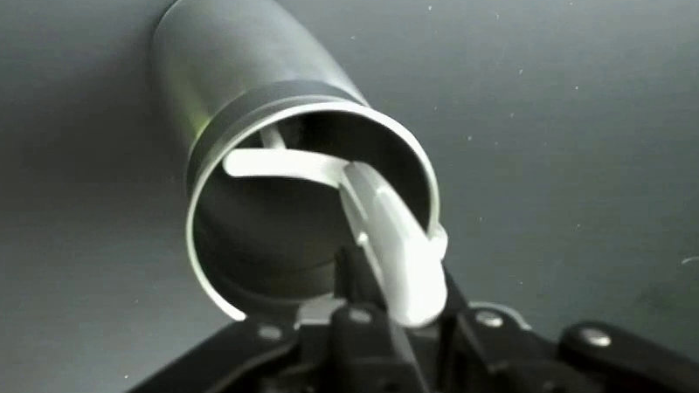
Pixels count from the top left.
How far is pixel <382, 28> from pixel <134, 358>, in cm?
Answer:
about 30.6 cm
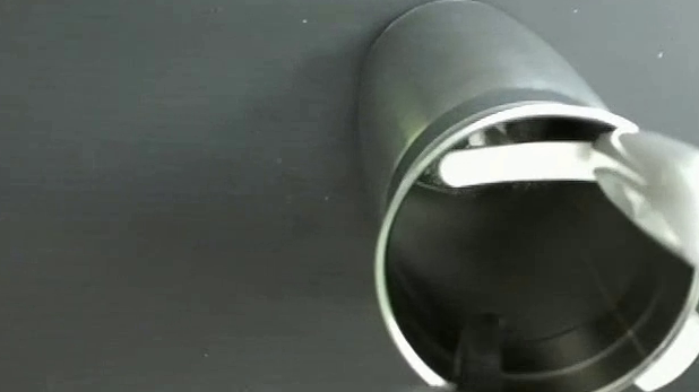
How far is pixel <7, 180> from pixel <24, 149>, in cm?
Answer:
about 1.8 cm
